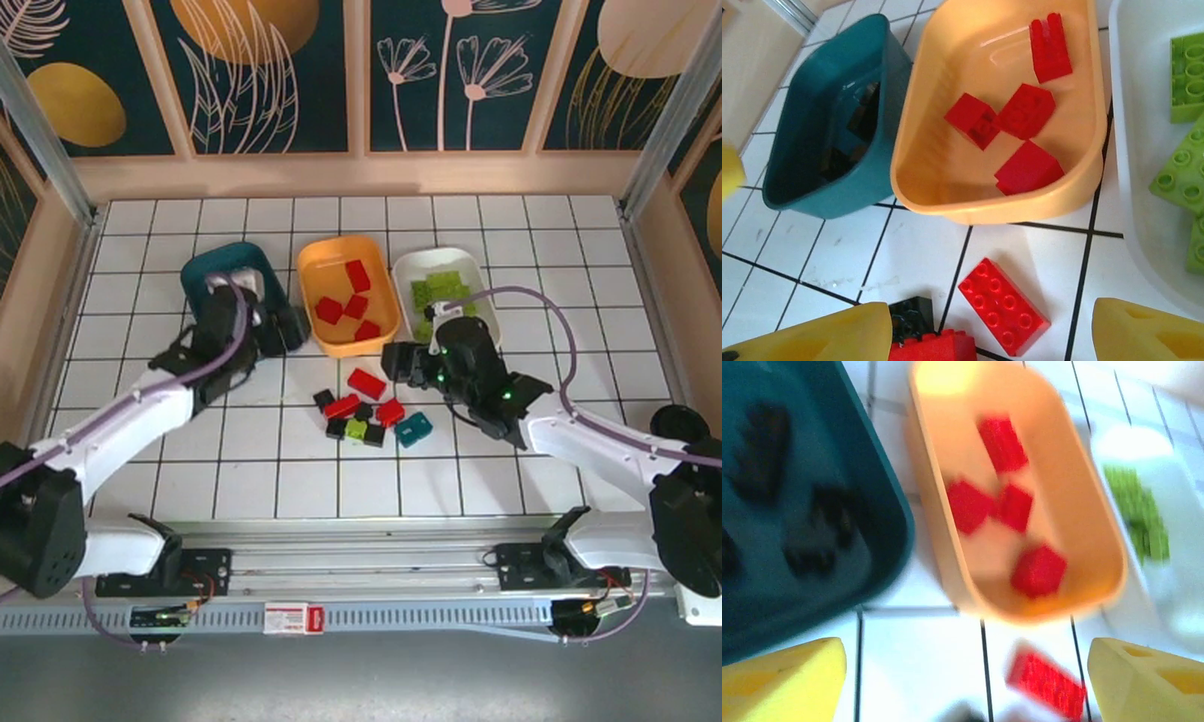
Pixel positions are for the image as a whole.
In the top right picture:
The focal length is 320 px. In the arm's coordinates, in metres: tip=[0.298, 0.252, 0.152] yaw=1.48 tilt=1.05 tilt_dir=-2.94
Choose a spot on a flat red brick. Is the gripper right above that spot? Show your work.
Flat red brick: pixel (1003, 306)
Where the gripper would land: (1088, 351)
Error right in the image ≈ -0.046 m
Error up in the image ≈ 0.028 m
Image right, in the arm's axes = (cos(yaw), sin(yaw)) = (cos(1.48), sin(1.48)) = (0.091, 0.996)
Image up, in the arm's axes = (-sin(yaw), cos(yaw)) = (-0.996, 0.091)
Move = error right · image right + error up · image up = -0.046 · (0.091, 0.996) + 0.028 · (-0.996, 0.091) = (-0.032, -0.043) m
Goal = tip + move = (0.298, 0.252) + (-0.032, -0.043) = (0.266, 0.209) m
Distance to move = √((-0.032)² + (-0.043)²) = 0.054 m
Lined up (within 0.02 m)? 0.054 ≥ 0.02, so no
